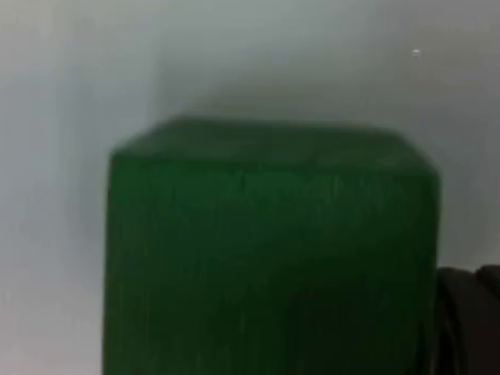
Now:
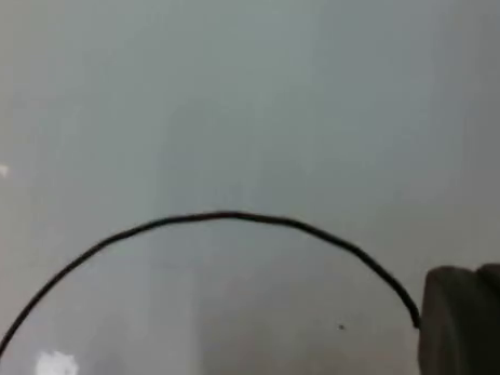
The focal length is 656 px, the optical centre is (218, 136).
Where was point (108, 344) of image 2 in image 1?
out of view
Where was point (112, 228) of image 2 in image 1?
out of view
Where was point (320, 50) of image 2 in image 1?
out of view
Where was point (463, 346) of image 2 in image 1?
on the gripper
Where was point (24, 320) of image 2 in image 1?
out of view
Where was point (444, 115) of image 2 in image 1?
out of view
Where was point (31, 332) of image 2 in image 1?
out of view
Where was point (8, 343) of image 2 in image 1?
out of view
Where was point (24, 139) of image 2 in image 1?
out of view
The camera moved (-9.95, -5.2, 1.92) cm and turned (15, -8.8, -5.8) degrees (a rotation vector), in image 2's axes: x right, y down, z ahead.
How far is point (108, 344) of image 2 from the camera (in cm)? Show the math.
Same point in image 1: out of view, so can't triangulate
Depth ≈ 17.9 cm
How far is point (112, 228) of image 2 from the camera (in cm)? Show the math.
Same point in image 1: out of view, so can't triangulate
Depth ≈ 18.3 cm
